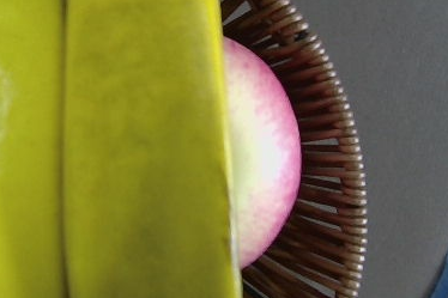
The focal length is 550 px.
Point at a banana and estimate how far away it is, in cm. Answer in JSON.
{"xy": [155, 286], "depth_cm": 11.0}
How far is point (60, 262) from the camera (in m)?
0.12
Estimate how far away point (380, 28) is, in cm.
23.0
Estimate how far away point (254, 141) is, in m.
0.15
